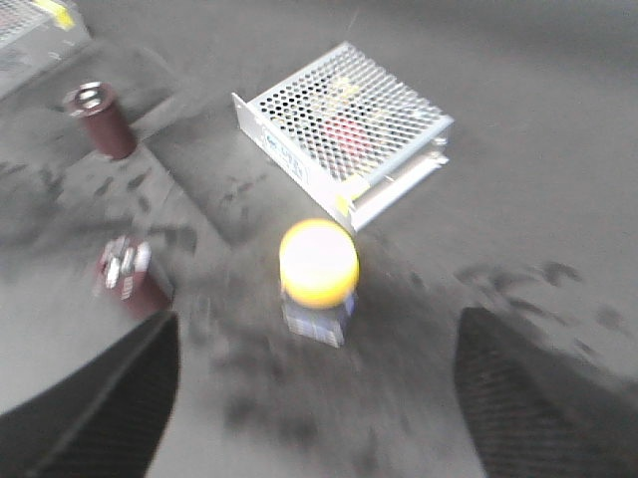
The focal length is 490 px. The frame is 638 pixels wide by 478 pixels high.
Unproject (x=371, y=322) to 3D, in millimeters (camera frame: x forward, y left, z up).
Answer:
(304, -33, -62)

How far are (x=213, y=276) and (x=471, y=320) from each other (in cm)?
23.4

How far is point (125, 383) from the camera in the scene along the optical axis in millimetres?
87

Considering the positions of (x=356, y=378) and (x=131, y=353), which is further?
(x=356, y=378)

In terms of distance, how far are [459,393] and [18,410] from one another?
0.090 meters

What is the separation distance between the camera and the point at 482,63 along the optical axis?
41.7 cm

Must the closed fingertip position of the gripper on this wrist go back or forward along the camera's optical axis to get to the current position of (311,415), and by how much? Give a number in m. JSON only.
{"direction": "forward", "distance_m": 0.157}

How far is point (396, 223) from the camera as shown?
0.340 m

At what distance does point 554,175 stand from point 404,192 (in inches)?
4.33

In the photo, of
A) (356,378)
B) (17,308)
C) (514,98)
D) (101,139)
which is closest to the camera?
(356,378)

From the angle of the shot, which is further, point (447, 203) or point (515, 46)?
point (515, 46)

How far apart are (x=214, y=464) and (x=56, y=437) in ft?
0.734

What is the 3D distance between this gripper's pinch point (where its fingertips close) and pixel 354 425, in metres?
0.176

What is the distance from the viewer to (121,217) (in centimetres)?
34.5

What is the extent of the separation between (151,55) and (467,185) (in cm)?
28.7

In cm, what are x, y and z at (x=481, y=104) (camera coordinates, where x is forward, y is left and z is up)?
(39.4, -13.0, 9.5)

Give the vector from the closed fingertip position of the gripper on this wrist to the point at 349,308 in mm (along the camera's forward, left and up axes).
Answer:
(154, -17, -18)

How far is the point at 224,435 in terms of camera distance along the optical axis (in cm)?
27.3

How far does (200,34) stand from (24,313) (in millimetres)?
272

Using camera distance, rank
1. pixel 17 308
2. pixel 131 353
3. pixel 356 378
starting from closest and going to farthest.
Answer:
pixel 131 353, pixel 356 378, pixel 17 308

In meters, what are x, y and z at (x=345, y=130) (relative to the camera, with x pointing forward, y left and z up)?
(0.334, -0.019, 0.062)

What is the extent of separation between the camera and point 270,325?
0.304m

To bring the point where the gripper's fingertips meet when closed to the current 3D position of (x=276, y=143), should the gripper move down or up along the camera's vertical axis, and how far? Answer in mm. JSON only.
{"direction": "up", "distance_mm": 85}

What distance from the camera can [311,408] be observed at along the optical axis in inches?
11.00

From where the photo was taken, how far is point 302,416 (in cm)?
27.7

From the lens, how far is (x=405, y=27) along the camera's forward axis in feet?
1.446

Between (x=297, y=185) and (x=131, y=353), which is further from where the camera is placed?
(x=297, y=185)
